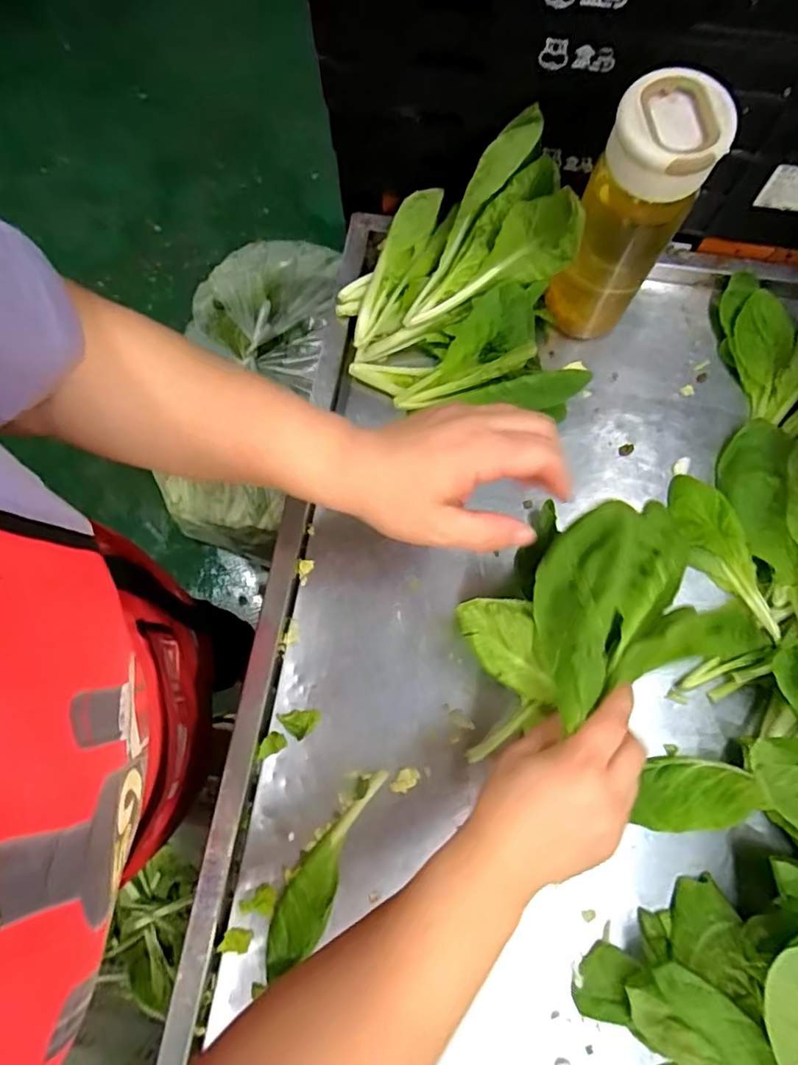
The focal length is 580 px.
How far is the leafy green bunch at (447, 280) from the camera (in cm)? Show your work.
Edges: (533, 105), (533, 410)
Real span ≈ 26.2 cm
Span in the image = 410 − 105 = 305 px
Depth = focal length × real span ÷ span in the image = 580 × 26.2 ÷ 305 = 49.8 cm
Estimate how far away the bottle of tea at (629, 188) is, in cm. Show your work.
Edges: (709, 75), (551, 323)
Real span ≈ 23.1 cm
Span in the image = √((709 − 551)² + (323 − 75)²) = 294 px
Depth = focal length × real span ÷ span in the image = 580 × 23.1 ÷ 294 = 45.6 cm
